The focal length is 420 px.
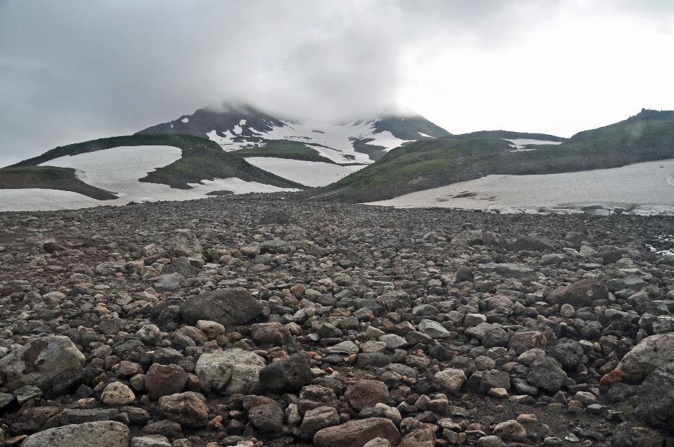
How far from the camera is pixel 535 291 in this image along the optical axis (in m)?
7.54

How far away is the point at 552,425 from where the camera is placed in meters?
3.81

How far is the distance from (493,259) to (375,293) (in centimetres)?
472

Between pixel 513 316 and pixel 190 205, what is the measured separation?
25579 mm

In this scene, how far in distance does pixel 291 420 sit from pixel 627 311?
5377 mm

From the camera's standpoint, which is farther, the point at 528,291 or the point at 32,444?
the point at 528,291

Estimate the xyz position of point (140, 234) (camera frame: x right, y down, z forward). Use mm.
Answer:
(-6302, 366, 13562)

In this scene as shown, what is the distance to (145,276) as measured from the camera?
8.41 metres

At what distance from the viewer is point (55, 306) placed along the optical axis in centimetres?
635

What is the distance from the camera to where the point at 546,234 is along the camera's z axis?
14633 millimetres

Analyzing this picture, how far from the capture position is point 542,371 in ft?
14.9

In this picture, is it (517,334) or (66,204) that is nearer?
(517,334)

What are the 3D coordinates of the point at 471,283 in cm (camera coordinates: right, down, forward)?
(260, 116, 817)

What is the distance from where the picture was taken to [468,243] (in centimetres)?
1280

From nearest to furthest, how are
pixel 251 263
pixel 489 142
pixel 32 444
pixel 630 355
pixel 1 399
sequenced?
pixel 32 444
pixel 1 399
pixel 630 355
pixel 251 263
pixel 489 142

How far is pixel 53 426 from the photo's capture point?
3504mm

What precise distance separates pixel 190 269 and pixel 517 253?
837 cm

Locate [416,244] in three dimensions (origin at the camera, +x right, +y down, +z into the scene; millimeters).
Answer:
(2417, 629, 12852)

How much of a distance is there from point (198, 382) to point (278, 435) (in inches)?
42.7

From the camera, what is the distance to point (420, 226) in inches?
681

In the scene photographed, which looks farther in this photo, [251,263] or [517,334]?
[251,263]

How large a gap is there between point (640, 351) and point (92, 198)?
1524 inches

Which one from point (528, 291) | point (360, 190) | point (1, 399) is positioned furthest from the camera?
point (360, 190)
